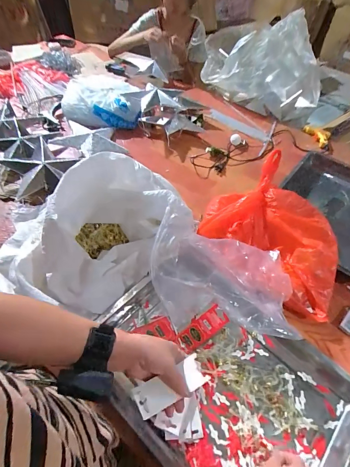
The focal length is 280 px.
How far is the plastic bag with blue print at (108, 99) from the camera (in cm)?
112.6
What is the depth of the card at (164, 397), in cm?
42.5
